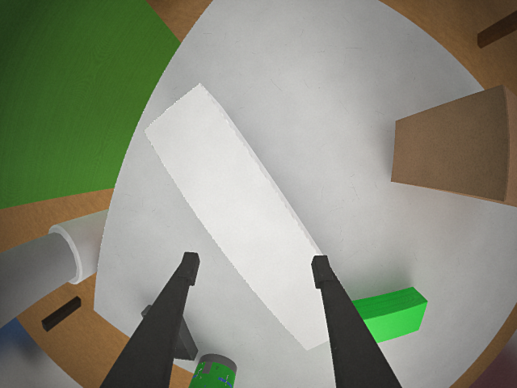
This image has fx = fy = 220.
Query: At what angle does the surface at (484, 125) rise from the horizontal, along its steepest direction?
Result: 90 deg
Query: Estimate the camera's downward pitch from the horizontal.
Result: 82 deg
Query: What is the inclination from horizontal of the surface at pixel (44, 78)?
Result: 90 deg
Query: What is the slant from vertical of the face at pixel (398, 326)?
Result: 90 deg
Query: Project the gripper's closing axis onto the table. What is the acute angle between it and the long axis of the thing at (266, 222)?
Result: 54 deg
